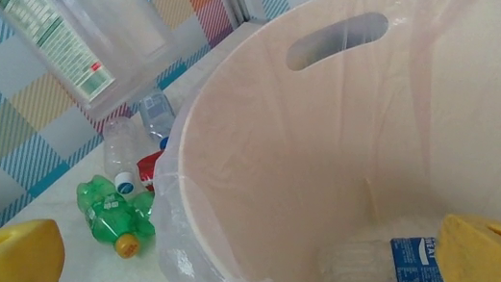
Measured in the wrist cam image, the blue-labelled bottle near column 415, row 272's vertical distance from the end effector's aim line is 0.22m down.
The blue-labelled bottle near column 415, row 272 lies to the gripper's right.
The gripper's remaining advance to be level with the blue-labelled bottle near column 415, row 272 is 0.17m.
